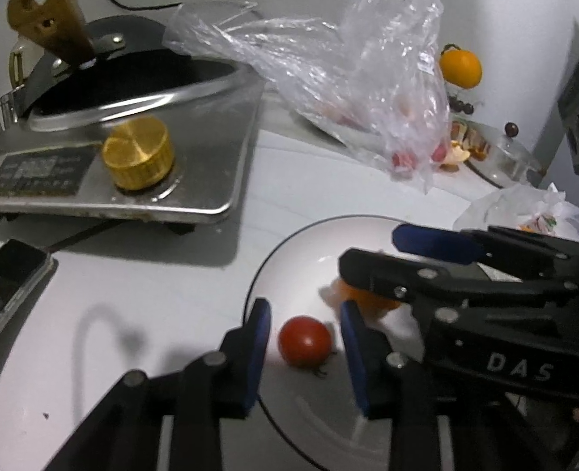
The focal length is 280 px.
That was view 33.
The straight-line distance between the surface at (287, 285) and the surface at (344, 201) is 13.1 cm.
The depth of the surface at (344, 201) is 26.0 cm.
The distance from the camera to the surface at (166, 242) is 19.5 cm.
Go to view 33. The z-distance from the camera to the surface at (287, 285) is 15.8 cm.
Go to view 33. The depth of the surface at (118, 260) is 17.6 cm.
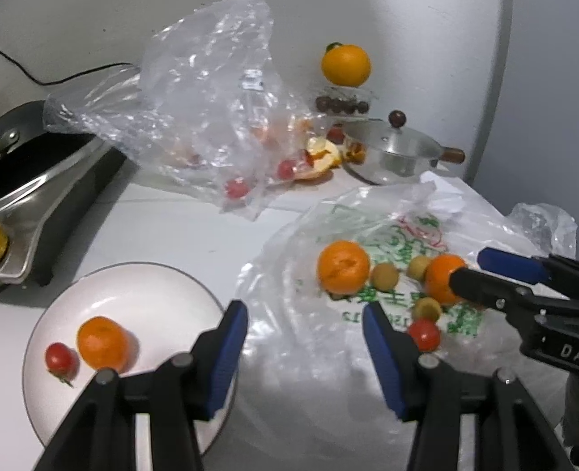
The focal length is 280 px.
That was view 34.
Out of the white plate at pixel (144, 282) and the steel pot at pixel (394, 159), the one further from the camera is the steel pot.
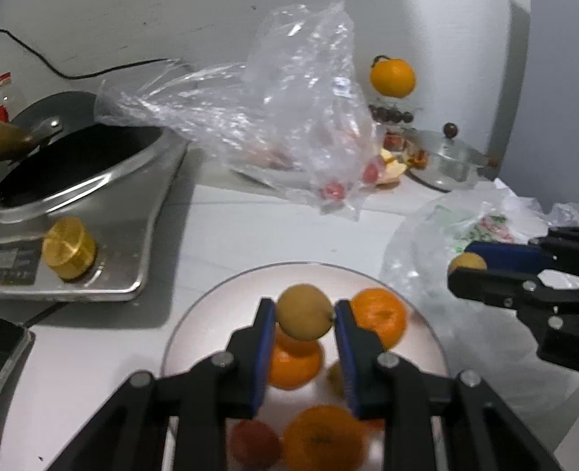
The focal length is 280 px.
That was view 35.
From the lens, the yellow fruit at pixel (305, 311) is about 10.9 cm away.
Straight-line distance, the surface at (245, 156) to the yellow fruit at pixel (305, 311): 27.2 cm.
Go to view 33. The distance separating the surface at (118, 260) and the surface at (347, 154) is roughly 28.3 cm.
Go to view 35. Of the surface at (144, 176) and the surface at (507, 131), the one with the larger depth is the surface at (507, 131).
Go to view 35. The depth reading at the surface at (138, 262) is 15.6 cm.
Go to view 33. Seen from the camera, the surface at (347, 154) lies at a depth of 33.3 cm.
